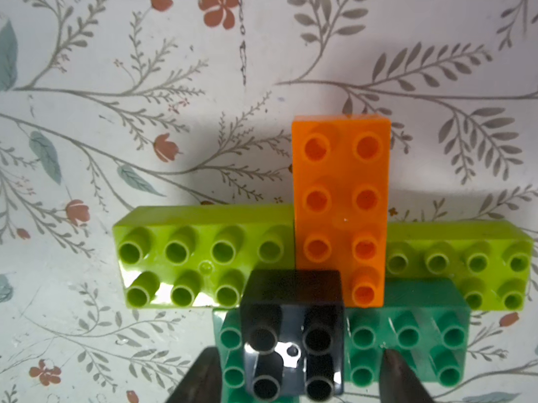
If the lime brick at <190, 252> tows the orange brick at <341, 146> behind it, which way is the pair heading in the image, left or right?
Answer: left
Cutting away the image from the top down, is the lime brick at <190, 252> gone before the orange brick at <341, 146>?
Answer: no
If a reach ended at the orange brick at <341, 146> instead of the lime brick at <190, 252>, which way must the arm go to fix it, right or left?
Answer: left
